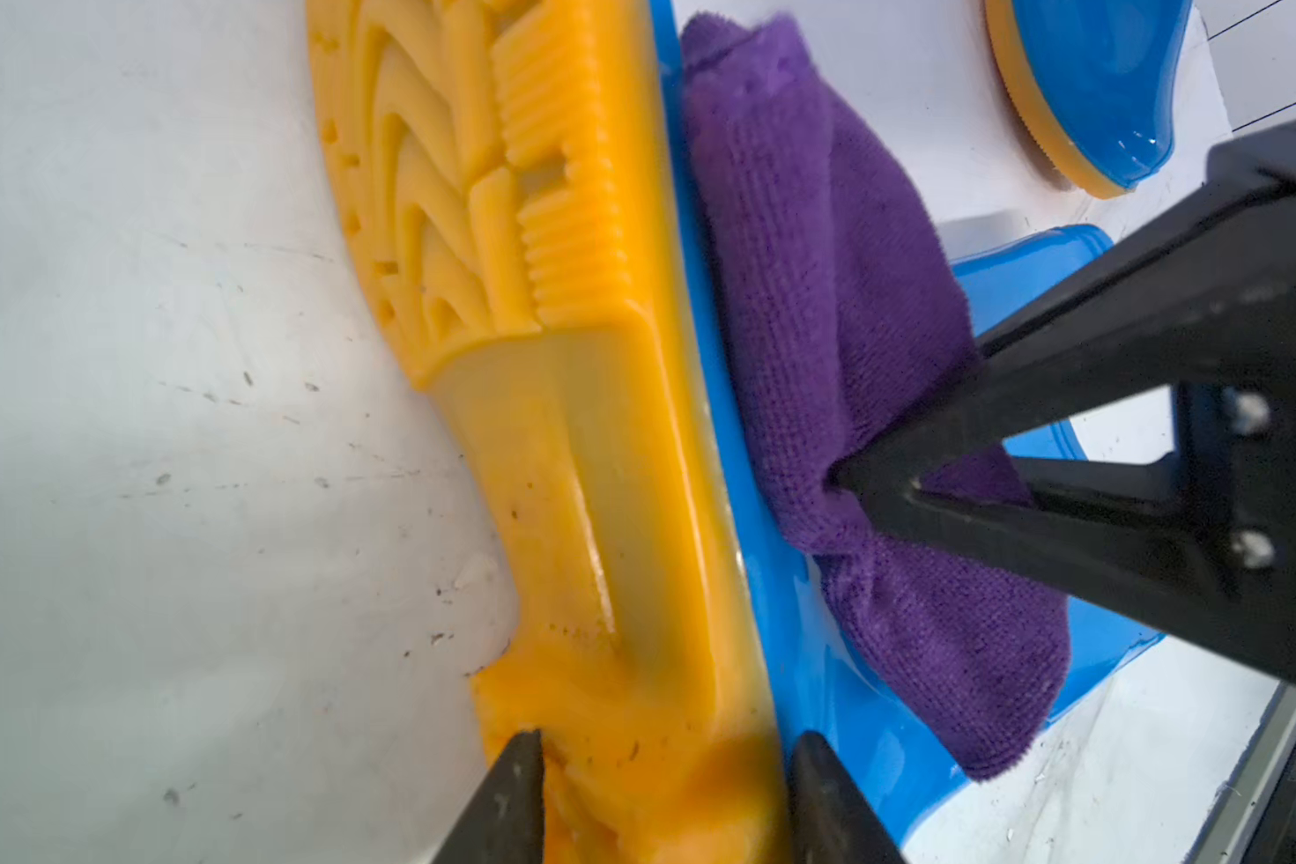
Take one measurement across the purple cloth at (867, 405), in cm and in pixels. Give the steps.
Physical size ~ 13.4 cm
Edges: (742, 28), (990, 776)
Size in pixels = sqrt((990 - 742)**2 + (776 - 28)**2) = 788 px
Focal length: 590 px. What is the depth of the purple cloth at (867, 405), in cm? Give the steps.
Depth = focal length * physical size / size in pixels = 590 * 13.4 / 788 = 10.0 cm
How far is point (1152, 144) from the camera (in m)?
0.264
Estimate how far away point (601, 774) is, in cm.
8.3
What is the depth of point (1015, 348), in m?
0.105
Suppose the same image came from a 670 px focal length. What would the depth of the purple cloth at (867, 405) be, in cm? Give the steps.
Depth = focal length * physical size / size in pixels = 670 * 13.4 / 788 = 11.4 cm
